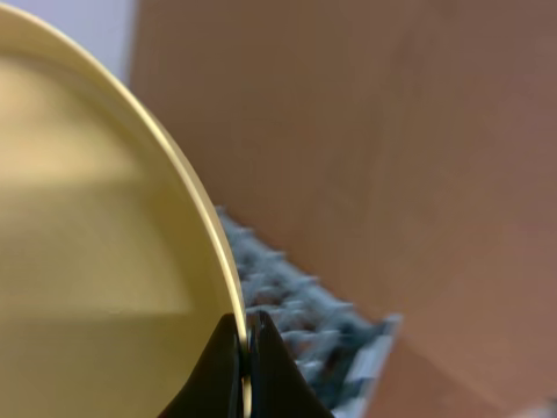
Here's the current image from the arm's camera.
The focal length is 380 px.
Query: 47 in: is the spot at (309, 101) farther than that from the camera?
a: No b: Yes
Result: a: No
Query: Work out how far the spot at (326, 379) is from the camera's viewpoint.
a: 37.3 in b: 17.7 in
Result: b: 17.7 in
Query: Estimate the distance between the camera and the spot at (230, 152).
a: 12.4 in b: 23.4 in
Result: b: 23.4 in
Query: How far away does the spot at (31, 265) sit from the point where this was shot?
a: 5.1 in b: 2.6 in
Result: a: 5.1 in
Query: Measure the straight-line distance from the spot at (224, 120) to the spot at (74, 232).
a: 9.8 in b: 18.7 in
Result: b: 18.7 in
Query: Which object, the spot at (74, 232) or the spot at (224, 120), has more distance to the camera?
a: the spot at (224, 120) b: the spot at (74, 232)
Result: a: the spot at (224, 120)
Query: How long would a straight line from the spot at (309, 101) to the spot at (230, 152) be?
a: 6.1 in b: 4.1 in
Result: a: 6.1 in
